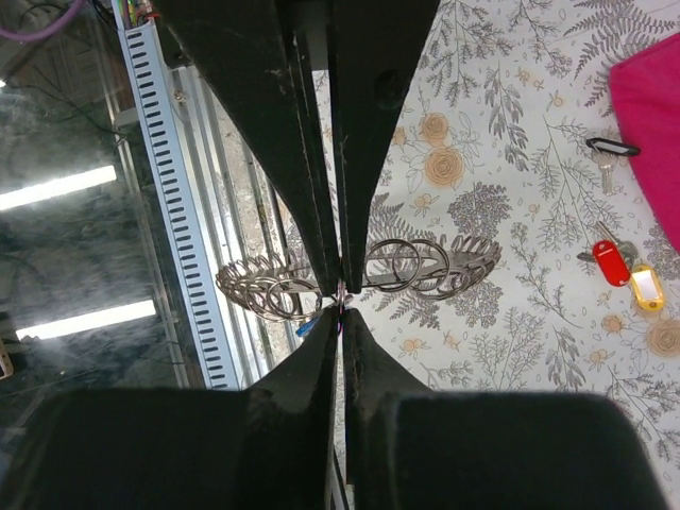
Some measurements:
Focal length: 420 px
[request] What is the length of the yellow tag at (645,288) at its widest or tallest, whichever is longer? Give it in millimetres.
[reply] Approximately 50 millimetres
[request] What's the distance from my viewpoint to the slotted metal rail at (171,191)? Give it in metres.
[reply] Approximately 0.468 metres
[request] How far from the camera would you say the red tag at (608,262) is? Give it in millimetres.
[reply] Approximately 412 millimetres
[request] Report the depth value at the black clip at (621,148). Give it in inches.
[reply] Approximately 15.4 inches
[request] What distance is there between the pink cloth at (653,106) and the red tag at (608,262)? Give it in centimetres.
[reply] Approximately 15.1 centimetres
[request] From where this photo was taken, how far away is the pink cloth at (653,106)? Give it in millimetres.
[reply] Approximately 383 millimetres
